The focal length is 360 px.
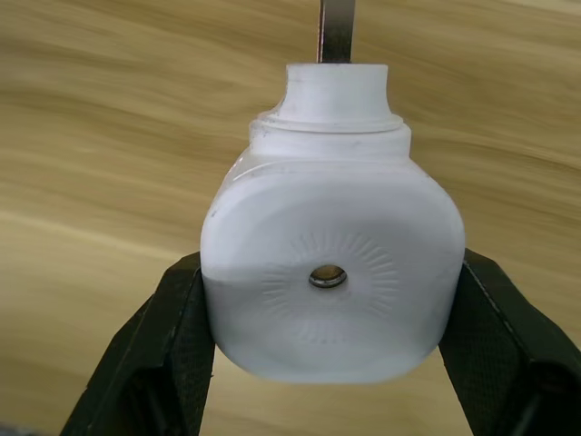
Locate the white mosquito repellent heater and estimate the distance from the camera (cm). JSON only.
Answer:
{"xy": [330, 272], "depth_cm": 7.7}

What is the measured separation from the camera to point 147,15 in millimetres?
138

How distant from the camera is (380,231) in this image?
0.227ft

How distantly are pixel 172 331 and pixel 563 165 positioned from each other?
0.156 metres

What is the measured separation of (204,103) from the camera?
145 mm

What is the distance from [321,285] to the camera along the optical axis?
77 mm

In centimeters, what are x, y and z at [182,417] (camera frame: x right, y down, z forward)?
(-2.0, 3.5, 6.2)

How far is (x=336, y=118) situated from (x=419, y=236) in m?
0.028

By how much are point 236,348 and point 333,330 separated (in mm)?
22

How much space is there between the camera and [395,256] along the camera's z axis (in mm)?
71

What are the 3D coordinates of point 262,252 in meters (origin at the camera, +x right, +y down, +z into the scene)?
(-0.006, 0.007, 0.071)

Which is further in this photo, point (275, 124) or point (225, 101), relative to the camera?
point (225, 101)

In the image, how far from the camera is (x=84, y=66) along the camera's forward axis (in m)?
0.145

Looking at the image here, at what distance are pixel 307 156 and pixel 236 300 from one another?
3.3 centimetres

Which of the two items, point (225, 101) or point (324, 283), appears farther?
point (225, 101)

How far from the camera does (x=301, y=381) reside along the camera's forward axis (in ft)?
0.270

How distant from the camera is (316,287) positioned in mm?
76
